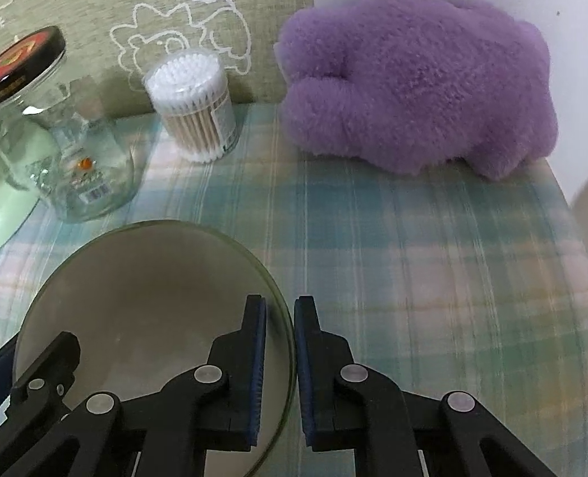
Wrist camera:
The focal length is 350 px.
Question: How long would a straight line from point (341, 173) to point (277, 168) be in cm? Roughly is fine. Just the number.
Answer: 5

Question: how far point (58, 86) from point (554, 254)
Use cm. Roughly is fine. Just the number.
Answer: 35

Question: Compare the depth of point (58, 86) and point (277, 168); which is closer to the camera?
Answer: point (58, 86)

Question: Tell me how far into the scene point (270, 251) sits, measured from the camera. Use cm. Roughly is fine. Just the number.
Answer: 22

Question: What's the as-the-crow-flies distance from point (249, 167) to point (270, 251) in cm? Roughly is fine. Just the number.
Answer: 7

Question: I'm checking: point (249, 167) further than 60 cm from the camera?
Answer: Nope.

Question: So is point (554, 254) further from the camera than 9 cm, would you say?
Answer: Yep.

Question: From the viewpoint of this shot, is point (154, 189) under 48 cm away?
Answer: Yep.

